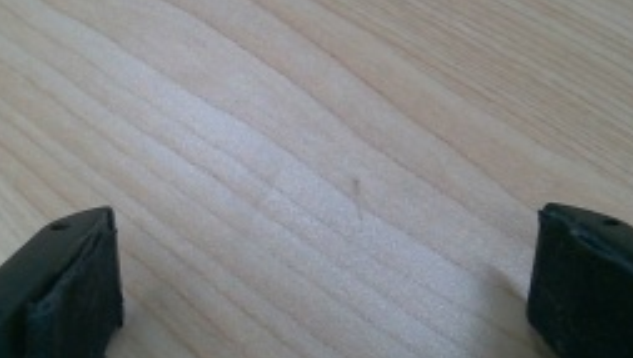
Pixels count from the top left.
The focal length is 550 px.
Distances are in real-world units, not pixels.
point (66, 356) / point (356, 86) distance	90 millimeters
point (223, 128) / point (531, 91) distance	74 millimeters
point (311, 83) / point (494, 176) distance	47 millimeters
camera distance point (531, 91) minus point (66, 356)	69 millimeters
